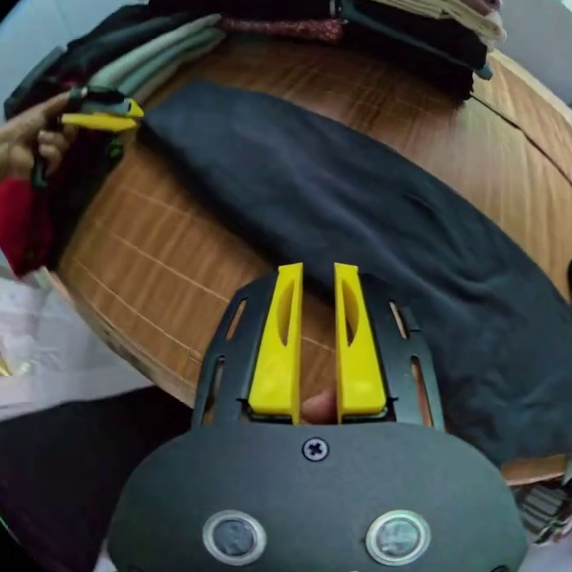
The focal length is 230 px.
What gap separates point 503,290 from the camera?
21.2cm

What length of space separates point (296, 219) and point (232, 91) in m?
0.29

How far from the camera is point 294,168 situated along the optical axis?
25.5cm

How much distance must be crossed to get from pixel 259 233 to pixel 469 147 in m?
0.42

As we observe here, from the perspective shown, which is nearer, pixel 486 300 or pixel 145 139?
pixel 486 300

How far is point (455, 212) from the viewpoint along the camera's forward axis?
0.784 feet

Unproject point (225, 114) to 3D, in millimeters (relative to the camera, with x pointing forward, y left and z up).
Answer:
(285, 102, 258)

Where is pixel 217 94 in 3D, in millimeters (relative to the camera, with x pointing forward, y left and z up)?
(303, 133, 326)

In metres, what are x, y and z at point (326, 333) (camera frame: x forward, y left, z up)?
(0.244, -0.043, -0.052)

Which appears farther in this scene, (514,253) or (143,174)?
(143,174)

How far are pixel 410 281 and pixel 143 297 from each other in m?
0.33

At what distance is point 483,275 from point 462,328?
0.277 ft

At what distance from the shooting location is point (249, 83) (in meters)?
0.34

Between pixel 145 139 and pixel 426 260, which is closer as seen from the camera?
pixel 426 260

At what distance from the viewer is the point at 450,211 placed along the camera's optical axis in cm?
23.9

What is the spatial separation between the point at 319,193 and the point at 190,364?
0.819ft

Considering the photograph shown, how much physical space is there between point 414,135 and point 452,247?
220mm

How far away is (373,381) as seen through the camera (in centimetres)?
6.4

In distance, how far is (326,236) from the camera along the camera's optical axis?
0.24m

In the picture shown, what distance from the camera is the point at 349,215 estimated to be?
0.787 feet

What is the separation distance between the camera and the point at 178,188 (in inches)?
11.68
